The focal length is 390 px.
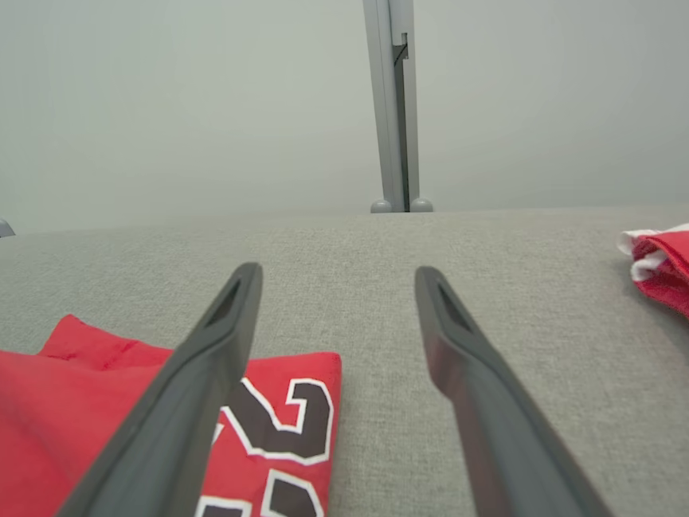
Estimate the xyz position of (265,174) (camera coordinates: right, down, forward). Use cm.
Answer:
(-14.6, -15.6, 71.7)

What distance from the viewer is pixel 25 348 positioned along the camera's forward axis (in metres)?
0.273

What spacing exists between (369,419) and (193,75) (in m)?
0.649

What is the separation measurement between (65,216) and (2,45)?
35.4 centimetres

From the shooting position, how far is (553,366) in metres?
0.205

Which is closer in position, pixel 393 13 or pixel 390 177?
pixel 393 13

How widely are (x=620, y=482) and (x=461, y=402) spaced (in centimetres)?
13.5

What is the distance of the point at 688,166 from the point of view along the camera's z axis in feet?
1.849

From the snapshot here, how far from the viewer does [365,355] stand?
22.8 cm

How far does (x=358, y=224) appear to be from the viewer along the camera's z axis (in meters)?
0.387

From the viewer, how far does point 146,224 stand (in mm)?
839

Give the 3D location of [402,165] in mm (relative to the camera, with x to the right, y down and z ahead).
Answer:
(99, -161, 676)

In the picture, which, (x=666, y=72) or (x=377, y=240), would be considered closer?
(x=377, y=240)

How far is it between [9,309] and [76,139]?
568mm

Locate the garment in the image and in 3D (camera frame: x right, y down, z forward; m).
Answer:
[33,436], at (-0.137, 0.078, 0.167)

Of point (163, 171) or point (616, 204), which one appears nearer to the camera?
point (616, 204)

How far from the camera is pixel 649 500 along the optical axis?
0.486 ft

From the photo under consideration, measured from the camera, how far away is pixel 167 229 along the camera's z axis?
439mm
